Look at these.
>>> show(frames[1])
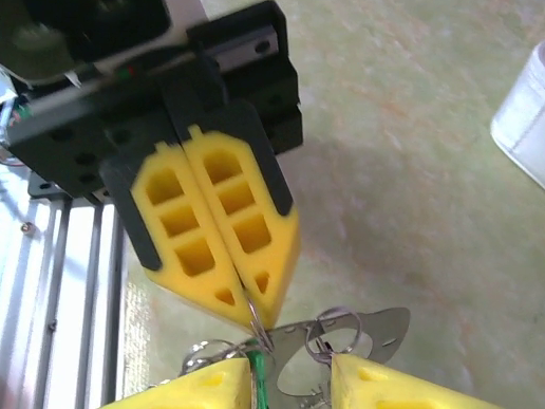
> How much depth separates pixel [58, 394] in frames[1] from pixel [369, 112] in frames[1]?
0.148 metres
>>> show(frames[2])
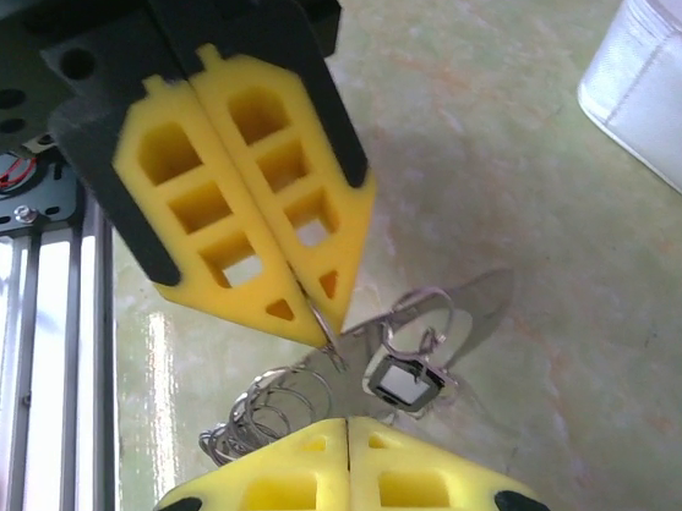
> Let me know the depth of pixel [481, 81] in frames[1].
0.476 metres
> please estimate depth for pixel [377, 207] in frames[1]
0.384 metres
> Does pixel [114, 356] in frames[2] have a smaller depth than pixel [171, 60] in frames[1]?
nope
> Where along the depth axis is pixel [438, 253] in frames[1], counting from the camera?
0.359 metres
